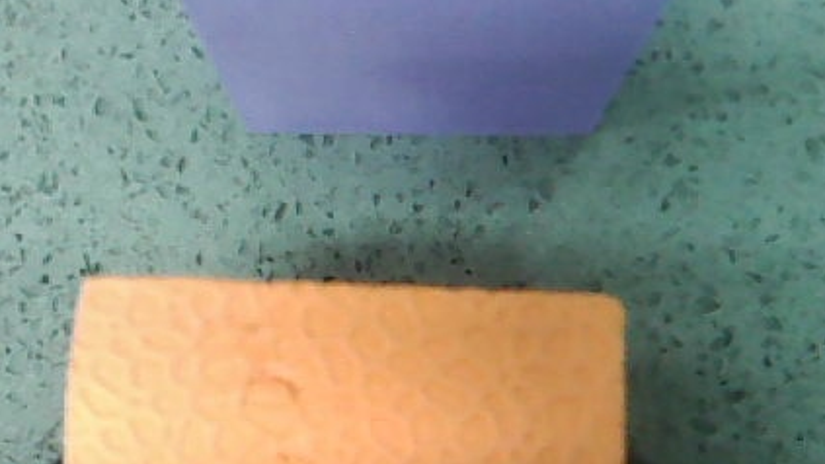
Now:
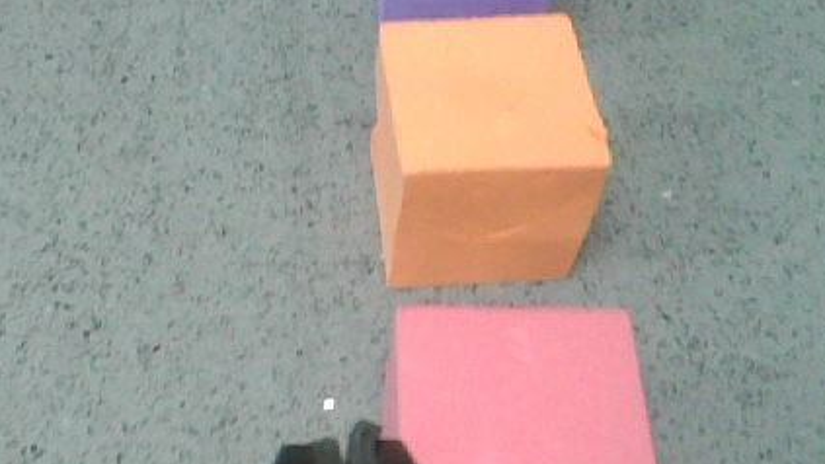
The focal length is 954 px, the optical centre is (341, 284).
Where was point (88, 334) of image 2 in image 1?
out of view
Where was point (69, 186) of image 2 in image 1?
out of view
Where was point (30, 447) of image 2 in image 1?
out of view
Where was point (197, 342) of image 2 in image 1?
out of view
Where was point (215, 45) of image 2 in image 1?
out of view
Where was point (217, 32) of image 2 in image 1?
out of view
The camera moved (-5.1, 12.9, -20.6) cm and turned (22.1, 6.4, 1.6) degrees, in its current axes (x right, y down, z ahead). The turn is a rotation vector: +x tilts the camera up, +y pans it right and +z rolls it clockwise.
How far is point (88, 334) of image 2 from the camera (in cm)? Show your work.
Same point in image 1: out of view, so can't triangulate
Depth by eye ≈ 30.6 cm
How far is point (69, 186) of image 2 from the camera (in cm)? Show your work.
Same point in image 1: out of view, so can't triangulate
Depth by eye ≈ 33.7 cm
